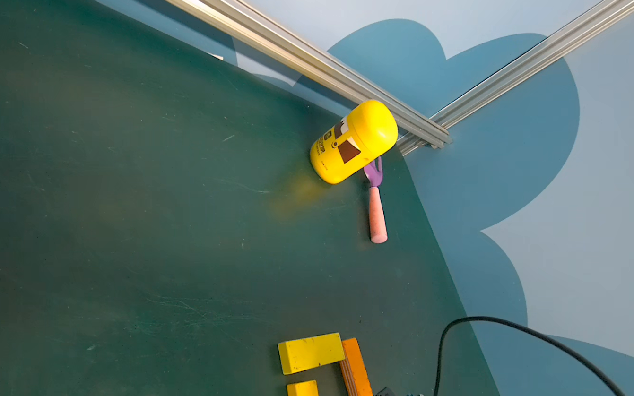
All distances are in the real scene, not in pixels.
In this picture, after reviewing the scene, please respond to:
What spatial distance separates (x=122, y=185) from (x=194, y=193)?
2.74 inches

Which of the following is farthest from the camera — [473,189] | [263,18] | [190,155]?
[473,189]

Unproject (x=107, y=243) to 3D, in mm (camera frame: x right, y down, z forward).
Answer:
(-166, 33, 224)

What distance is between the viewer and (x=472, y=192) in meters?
0.740

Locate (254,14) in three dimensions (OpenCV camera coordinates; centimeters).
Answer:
(-7.5, -19.6, 37.3)

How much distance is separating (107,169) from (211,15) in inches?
7.66

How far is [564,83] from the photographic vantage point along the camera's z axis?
679 millimetres

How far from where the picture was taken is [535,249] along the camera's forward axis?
0.677m

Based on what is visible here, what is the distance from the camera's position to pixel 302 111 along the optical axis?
0.533 metres

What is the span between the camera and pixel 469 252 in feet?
2.402

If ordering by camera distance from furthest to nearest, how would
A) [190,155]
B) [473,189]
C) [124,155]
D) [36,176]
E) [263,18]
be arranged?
1. [473,189]
2. [263,18]
3. [190,155]
4. [124,155]
5. [36,176]

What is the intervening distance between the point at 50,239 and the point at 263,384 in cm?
21.1

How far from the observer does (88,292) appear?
0.201 metres

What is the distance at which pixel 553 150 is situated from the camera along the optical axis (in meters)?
0.678

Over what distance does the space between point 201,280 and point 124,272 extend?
2.69 inches

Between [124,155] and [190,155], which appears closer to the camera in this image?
[124,155]

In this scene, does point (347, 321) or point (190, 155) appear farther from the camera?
point (347, 321)

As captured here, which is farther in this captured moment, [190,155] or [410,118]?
[410,118]

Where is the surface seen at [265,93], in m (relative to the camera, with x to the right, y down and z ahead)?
(-0.080, -0.142, 0.473)

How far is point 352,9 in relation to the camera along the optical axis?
46.1 centimetres

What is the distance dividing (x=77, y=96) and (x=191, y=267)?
0.175 m

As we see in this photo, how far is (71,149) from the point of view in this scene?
0.759ft

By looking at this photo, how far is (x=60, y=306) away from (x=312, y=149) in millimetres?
368
